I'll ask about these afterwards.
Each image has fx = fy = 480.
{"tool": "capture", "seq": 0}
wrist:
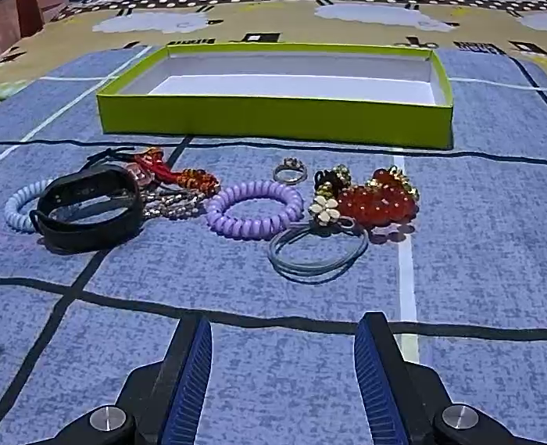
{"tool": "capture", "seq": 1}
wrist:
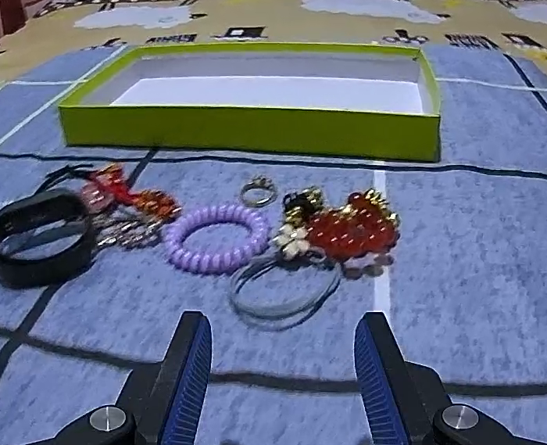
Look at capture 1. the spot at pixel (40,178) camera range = 0.309 metres.
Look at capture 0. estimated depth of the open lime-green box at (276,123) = 0.344 metres.
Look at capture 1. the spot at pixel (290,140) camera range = 0.313 metres.
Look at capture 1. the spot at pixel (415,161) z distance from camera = 0.305 metres.
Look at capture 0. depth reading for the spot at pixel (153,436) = 0.074 metres.
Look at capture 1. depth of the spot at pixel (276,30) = 0.846 metres.
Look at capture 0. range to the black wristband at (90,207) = 0.287 metres.
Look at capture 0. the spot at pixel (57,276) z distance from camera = 0.226 metres.
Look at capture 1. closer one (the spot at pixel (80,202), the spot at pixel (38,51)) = The spot at pixel (80,202).
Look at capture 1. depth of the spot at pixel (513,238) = 0.233 metres.
